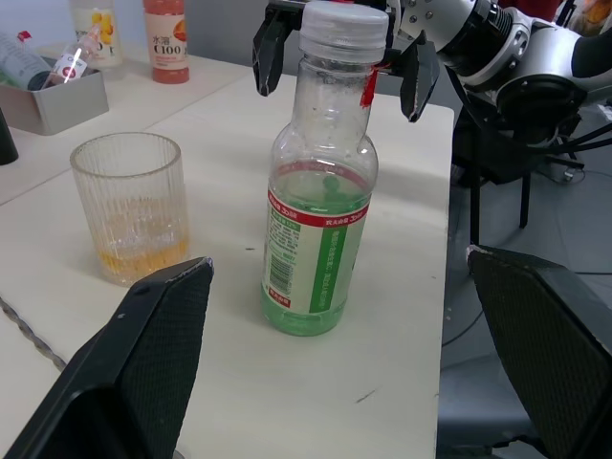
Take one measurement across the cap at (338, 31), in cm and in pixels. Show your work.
True size: about 3.9 cm
Edges: (301, 26), (385, 38)
Size in pixels = sqrt((385 - 301)^2 + (38 - 26)^2) = 85 px
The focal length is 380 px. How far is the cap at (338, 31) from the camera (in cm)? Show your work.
Distance = focal length * true size / size in pixels = 380 * 3.9 / 85 = 17.4 cm
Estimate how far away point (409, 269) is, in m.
0.326
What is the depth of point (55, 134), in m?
0.457
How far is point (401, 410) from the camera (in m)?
0.222
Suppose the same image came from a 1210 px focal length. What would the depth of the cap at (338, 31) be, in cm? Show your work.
Distance = focal length * true size / size in pixels = 1210 * 3.9 / 85 = 55.5 cm
